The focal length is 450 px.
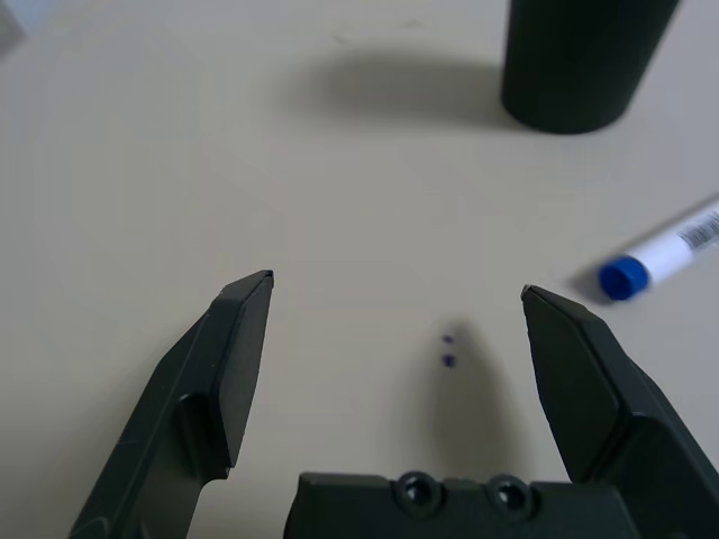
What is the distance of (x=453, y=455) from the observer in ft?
0.383

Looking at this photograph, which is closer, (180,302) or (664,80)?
(180,302)

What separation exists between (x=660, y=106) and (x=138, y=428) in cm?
24.7

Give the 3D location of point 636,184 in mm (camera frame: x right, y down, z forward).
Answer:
(112, -33, 172)

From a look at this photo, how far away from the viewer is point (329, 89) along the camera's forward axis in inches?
9.93

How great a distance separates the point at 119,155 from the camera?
230 millimetres

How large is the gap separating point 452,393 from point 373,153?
12.1 centimetres

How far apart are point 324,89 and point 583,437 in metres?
0.224

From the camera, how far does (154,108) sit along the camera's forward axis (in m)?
0.261

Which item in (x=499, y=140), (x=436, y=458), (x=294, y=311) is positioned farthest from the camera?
(x=499, y=140)

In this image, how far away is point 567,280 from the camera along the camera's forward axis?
0.483 feet

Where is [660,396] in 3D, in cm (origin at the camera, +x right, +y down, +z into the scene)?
(5.4, 2.3, 7.7)

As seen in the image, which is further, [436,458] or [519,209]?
[519,209]

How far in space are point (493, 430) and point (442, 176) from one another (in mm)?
109

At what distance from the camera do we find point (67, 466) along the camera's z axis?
12.8 centimetres

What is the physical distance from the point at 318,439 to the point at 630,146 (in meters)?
0.176

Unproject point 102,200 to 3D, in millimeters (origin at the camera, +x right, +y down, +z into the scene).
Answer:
(-117, -32, 207)

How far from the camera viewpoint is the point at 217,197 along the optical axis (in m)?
0.199

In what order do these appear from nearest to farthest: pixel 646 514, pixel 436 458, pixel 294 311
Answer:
pixel 646 514 → pixel 436 458 → pixel 294 311

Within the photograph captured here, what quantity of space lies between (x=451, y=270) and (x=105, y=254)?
14.0 cm

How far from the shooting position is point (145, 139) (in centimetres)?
23.8

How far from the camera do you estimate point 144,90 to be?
10.94 inches
